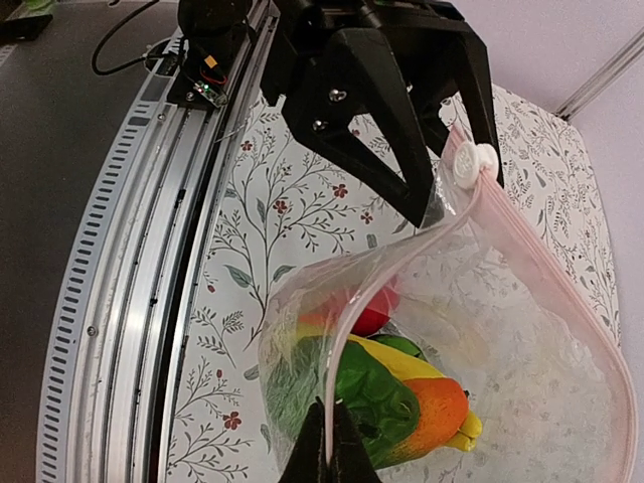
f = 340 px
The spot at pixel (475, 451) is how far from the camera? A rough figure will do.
Approximately 33cm.
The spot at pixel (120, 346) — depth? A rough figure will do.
That's 29cm.
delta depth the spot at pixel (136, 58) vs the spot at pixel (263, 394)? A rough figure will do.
by 12cm
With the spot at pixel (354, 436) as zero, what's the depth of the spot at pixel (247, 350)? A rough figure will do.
By about 25cm.
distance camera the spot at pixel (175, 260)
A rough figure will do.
About 34cm from the camera.
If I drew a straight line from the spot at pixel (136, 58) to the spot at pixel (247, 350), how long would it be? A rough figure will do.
45cm or so.
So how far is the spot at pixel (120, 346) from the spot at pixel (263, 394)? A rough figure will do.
roughly 15cm
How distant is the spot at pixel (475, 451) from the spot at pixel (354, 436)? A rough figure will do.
~38cm
